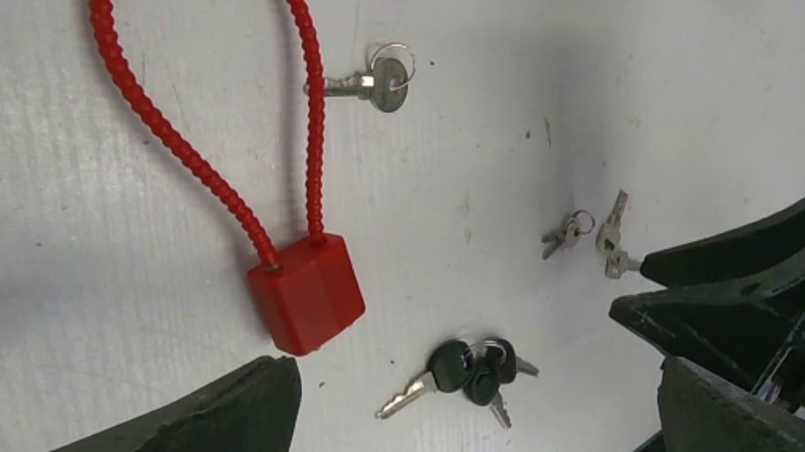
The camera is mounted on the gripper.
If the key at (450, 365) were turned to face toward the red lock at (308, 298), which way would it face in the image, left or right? Left
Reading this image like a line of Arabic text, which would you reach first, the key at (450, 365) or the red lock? The key
